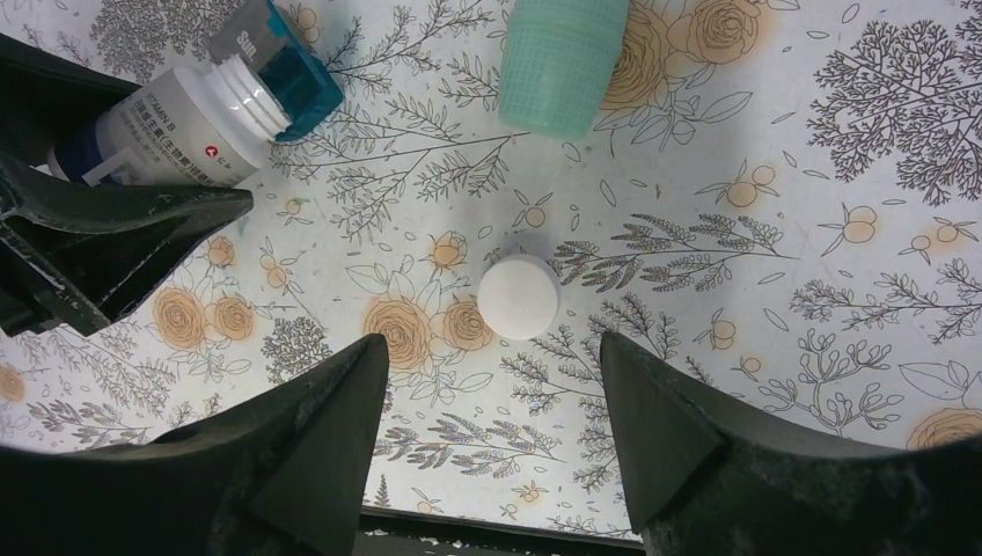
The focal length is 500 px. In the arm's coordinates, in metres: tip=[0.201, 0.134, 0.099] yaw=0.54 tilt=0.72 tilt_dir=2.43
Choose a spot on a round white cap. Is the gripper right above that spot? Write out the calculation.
Round white cap: pixel (520, 284)
Spot straight below the gripper: (545, 288)
Offset right in the picture: about -0.012 m
Offset up in the picture: about 0.001 m
Picture right, in the arm's axes = (cos(yaw), sin(yaw)) = (cos(0.54), sin(0.54)) = (0.858, 0.514)
Picture up, in the arm's axes = (-sin(yaw), cos(yaw)) = (-0.514, 0.858)
Move = offset right * picture right + offset up * picture up = -0.012 * (0.858, 0.514) + 0.001 * (-0.514, 0.858) = (-0.011, -0.005) m
Target = tip + move = (0.201, 0.134) + (-0.011, -0.005) = (0.190, 0.129) m
Length of the move = sqrt((-0.011)^2 + (-0.005)^2) = 0.012 m
Lined up (within 0.02 m)? 0.012 < 0.02, so yes
